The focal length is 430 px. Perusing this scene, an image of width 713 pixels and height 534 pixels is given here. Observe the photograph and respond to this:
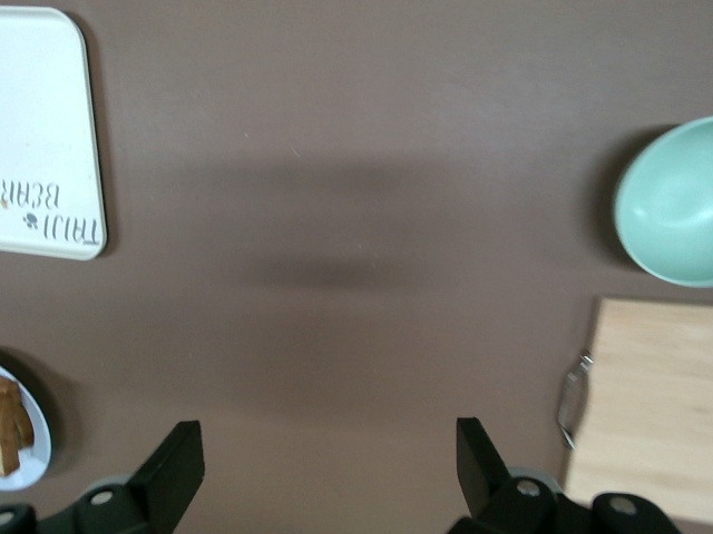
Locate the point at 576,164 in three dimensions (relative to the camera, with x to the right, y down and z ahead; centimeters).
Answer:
(19.9, -9.6, 39.2)

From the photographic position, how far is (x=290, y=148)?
43.8 cm

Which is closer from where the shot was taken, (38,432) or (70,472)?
(38,432)

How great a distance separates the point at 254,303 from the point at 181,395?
0.175m

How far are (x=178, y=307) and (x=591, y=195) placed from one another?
0.462 metres

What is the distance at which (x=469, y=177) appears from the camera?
41.3cm

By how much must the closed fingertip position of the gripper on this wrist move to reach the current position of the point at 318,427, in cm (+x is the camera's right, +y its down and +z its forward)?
(-3.9, 13.4, 36.0)

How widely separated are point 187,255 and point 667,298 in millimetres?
502

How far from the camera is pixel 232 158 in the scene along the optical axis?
45.2 cm

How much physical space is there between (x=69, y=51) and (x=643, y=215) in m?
0.593

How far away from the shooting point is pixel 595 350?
16.66 inches

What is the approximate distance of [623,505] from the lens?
0.307 ft

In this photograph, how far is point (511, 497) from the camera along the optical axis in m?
0.101

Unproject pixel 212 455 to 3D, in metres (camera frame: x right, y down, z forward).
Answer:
(-0.195, 0.249, 0.569)

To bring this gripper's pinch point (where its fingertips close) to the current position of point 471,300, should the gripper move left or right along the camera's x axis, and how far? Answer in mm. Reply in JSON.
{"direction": "right", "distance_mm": 127}

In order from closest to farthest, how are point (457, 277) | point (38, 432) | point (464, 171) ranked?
point (464, 171)
point (457, 277)
point (38, 432)

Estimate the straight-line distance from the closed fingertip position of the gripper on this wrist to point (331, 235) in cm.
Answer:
30.6

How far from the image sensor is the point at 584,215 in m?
0.403

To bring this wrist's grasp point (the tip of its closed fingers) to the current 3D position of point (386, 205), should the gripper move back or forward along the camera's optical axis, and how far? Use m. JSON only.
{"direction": "forward", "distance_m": 0.271}

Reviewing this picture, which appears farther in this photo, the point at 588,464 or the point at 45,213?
the point at 45,213

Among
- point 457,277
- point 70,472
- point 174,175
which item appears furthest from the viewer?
point 70,472

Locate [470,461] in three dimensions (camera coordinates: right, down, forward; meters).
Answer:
(0.034, 0.058, 0.129)

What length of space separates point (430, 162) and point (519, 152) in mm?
82

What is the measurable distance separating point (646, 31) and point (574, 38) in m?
0.056

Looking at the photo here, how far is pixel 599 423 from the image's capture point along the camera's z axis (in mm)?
442

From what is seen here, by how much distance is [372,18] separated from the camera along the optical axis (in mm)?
391

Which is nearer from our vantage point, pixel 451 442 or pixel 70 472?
pixel 451 442
